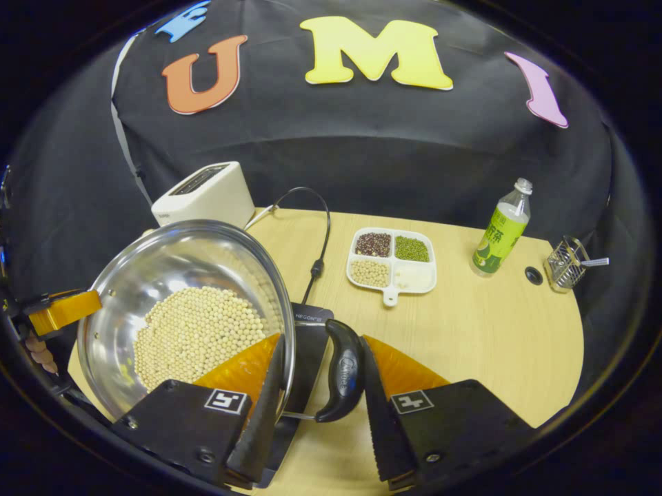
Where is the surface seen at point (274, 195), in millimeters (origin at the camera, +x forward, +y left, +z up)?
(659, 173, 185)

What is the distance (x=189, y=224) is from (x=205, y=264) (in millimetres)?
55

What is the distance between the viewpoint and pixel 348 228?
48.8cm

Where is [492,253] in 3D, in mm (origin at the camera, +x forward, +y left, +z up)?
(320, -289, -9)

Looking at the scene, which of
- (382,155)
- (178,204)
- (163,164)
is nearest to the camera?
(178,204)

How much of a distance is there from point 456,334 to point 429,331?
0.047m

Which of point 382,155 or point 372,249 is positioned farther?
point 382,155

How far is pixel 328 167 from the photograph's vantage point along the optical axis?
22.59 inches

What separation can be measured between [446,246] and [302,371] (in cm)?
38.8

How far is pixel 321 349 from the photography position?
227 millimetres

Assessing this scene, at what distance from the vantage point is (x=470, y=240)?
43.8cm

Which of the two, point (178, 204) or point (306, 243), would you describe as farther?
point (306, 243)

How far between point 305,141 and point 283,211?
0.733 feet

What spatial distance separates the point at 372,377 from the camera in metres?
0.092

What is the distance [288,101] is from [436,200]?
1.657 feet

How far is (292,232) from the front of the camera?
1.604ft

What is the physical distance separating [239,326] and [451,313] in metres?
0.312

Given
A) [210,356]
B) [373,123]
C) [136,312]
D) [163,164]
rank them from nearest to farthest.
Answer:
1. [210,356]
2. [136,312]
3. [373,123]
4. [163,164]

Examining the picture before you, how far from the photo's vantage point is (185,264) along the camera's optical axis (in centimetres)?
22.5

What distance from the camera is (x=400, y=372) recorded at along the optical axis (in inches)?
3.58

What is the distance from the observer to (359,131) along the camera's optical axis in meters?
0.488

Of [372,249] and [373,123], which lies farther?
[373,123]

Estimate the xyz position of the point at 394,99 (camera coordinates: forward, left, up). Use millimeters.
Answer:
(410, -161, 409)
